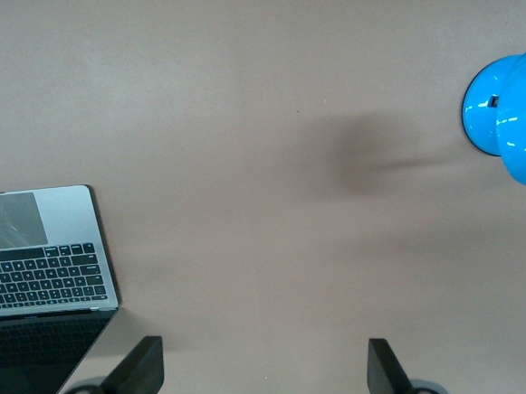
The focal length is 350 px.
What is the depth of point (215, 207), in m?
0.54
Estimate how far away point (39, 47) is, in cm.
48.1
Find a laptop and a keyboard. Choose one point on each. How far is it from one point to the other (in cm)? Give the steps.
Laptop: pixel (59, 302), depth: about 57.5 cm
Keyboard: pixel (55, 275), depth: about 56.1 cm
Difference across the image: about 4.7 cm
Depth difference = 57.5 - 56.1 = 1.4 cm
Straight-line distance = sqrt(difference across the image^2 + depth difference^2) = sqrt(4.7^2 + 1.4^2) = 4.9 cm
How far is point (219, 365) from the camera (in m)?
0.62
